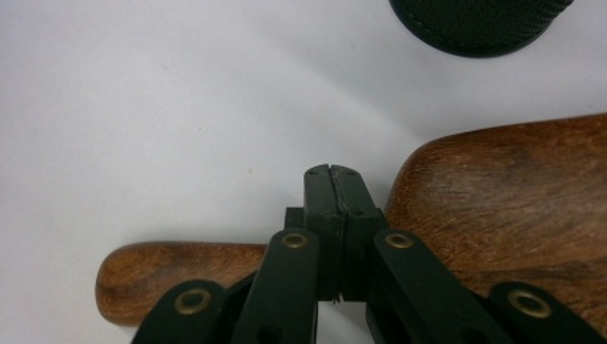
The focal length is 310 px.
What's the distance between the spot at <281, 268> and the spot at <367, 55>?
1) 6.0 cm 2) 16.5 cm 3) 11.8 cm 4) 8.4 cm
3)
When you look at this picture and think about how far things are from the camera, which would you say is nearer, the spot at <324, 231> or the spot at <367, 55>?
1) the spot at <367, 55> 2) the spot at <324, 231>
2)
Depth reading at the spot at <277, 88>?
1) 24.0 cm 2) 14.4 cm
2)
What's the distance from my viewpoint to the spot at <371, 15>?
1) 7.2 cm 2) 3.4 cm 3) 1.6 cm 4) 15.1 cm
4)
